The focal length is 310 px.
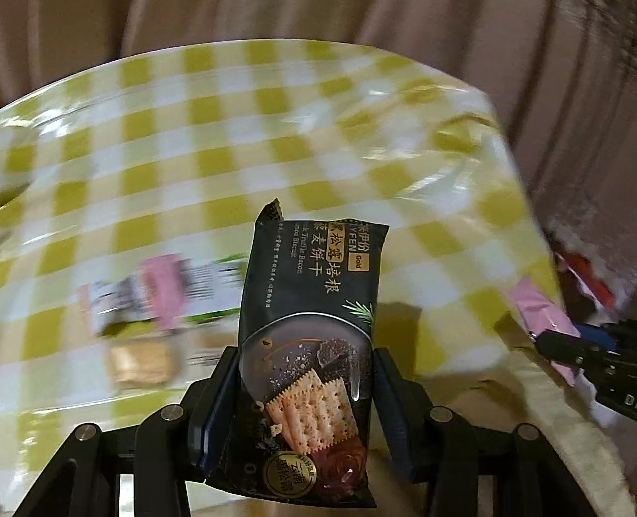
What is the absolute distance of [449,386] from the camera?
8.73 inches

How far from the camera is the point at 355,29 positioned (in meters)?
0.48

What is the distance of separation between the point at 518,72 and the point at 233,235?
0.78 metres

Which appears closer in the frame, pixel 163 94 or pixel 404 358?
pixel 404 358

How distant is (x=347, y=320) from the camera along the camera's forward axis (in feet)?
0.34

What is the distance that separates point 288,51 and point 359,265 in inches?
19.99

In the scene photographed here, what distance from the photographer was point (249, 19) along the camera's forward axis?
40.2 centimetres

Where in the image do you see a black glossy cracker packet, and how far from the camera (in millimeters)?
(310,330), 102 millimeters

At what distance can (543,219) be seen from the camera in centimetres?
122.9

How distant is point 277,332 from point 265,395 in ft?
0.07

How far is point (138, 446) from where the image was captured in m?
0.06

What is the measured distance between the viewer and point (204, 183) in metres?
0.36

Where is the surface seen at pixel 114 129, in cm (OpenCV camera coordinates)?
(-30.9, -20.3, 36.9)

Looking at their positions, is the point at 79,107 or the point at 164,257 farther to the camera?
the point at 79,107

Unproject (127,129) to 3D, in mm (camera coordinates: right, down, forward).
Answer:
(-287, -201, 375)

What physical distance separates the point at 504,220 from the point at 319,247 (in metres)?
0.32

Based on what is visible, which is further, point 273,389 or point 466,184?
point 466,184

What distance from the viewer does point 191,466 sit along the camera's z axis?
6.0 centimetres
